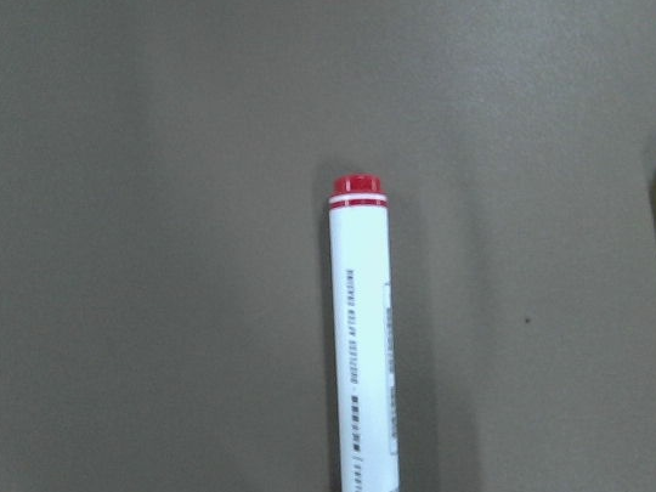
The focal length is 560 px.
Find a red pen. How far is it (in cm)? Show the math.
Location: (363, 377)
Edge pixels: (335, 368), (393, 365)
Size in pixels = √((393 − 335)² + (368 − 365)²) = 58 px
Actual size ≈ 1.5 cm
Distance from the camera = focal length × actual size / size in pixels = 560 × 1.5 / 58 = 14.5 cm
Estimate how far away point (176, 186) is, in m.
0.16
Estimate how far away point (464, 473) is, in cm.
15.8
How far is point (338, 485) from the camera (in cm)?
15.8
